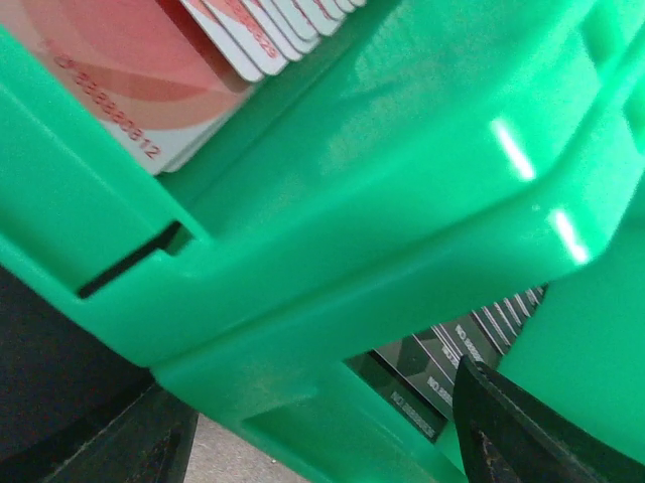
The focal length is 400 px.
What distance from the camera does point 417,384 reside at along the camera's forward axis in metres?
0.139

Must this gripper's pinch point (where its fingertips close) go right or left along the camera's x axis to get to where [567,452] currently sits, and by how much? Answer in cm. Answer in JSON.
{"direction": "right", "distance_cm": 3.3}

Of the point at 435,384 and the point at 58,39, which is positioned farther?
the point at 435,384

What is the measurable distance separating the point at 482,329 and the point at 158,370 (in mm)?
128

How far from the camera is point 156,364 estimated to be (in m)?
0.070

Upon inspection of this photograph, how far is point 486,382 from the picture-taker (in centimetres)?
7.8

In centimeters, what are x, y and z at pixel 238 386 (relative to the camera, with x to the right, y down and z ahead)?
(-1.5, 2.6, 7.2)

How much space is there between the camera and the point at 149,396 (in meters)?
0.071

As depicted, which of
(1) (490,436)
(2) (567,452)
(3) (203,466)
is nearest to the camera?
(2) (567,452)

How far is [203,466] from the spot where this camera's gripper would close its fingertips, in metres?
0.040

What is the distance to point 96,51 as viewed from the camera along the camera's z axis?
0.273ft

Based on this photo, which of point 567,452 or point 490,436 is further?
point 490,436

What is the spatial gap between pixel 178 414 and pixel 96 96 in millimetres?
70

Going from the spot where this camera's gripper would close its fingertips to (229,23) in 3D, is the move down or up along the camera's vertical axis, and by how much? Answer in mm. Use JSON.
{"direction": "up", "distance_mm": 86}

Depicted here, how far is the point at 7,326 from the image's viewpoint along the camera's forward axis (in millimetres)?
79

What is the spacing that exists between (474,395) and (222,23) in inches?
4.00

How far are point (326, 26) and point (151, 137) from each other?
56 millimetres

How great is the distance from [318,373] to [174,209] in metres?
0.037

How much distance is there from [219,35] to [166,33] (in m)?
0.012

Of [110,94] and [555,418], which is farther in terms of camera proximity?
[110,94]

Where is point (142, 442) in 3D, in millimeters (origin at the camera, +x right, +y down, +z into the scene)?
(-32, 35, 68)

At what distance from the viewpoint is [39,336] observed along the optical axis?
3.24 inches

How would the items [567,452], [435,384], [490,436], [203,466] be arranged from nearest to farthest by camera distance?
1. [567,452]
2. [490,436]
3. [203,466]
4. [435,384]

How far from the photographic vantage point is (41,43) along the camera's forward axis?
0.257 feet

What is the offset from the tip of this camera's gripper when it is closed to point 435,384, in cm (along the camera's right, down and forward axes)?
(4.0, 1.8, 4.8)

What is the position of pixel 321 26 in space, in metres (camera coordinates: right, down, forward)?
(0.000, -0.059, 0.107)

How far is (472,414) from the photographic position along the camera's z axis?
8.4 cm
